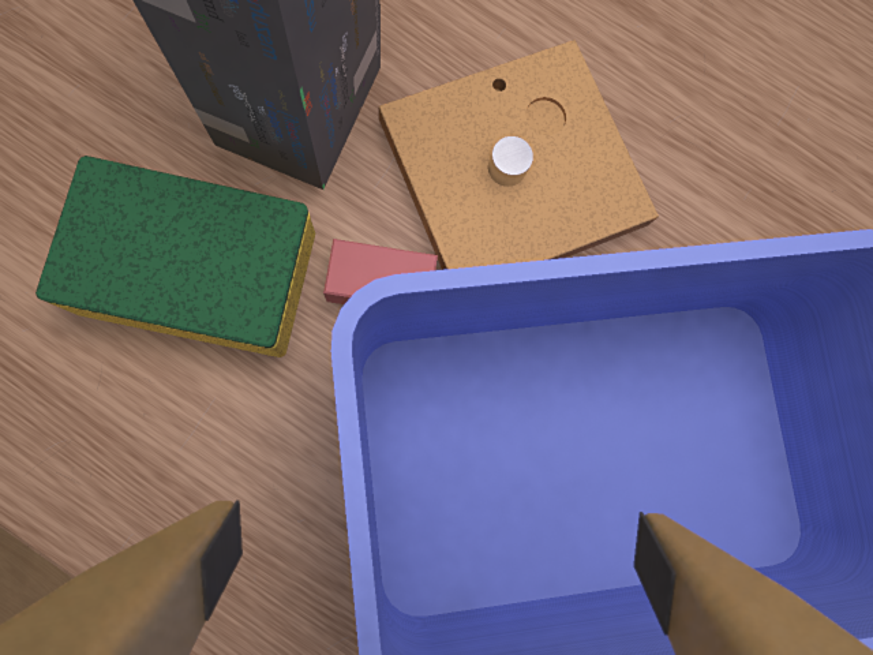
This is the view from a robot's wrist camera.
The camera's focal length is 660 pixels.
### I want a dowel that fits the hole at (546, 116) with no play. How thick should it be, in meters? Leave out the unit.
0.02

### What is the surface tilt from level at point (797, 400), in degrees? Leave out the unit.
90

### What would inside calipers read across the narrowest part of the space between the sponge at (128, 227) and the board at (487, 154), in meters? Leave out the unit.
0.05

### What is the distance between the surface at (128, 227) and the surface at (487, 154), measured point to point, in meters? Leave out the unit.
0.17

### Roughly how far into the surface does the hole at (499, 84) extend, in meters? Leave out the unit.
0.01

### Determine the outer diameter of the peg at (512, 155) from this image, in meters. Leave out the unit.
0.02

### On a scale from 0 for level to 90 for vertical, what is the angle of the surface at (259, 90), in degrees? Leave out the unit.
90

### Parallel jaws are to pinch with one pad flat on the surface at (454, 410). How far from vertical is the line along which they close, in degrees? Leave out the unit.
0

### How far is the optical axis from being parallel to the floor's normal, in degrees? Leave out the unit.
11

